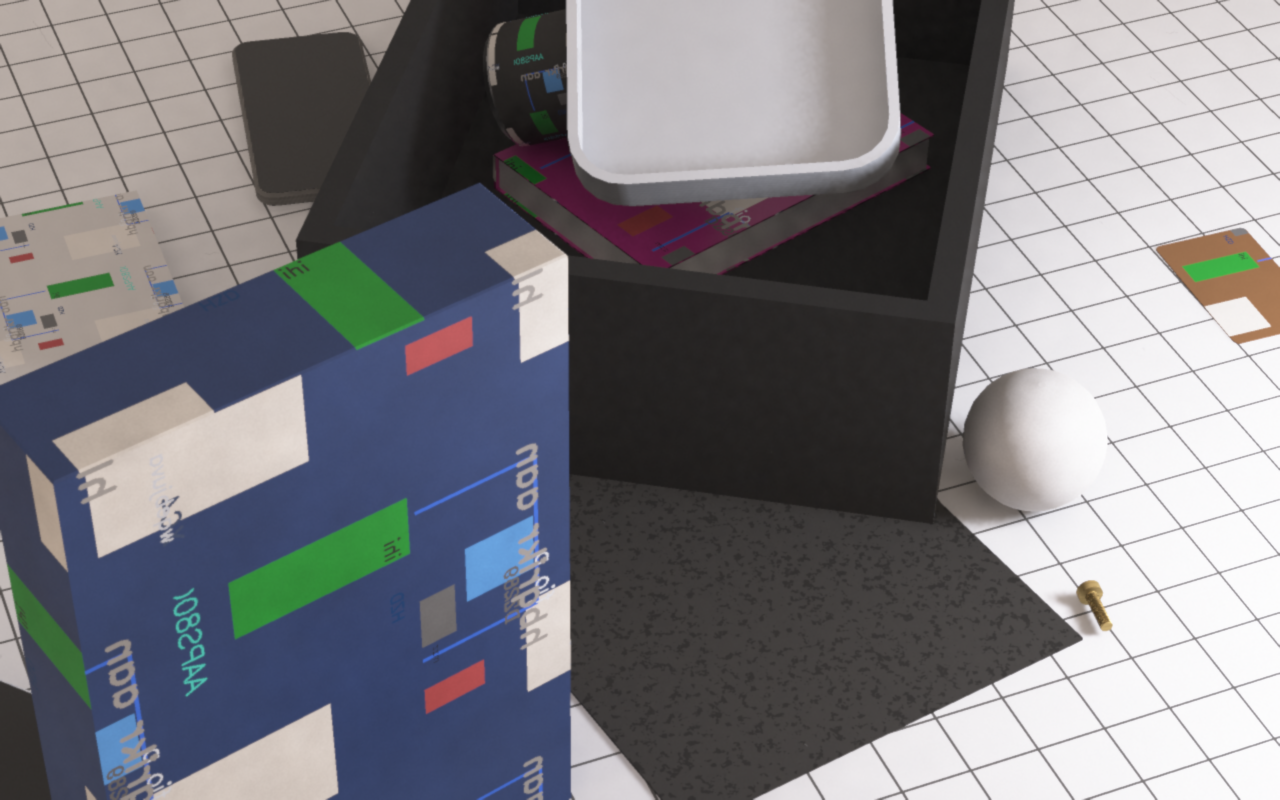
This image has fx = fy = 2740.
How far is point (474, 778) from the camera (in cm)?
109.7
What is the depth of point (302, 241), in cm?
124.1
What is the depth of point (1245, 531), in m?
1.28
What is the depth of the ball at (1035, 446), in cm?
126.5
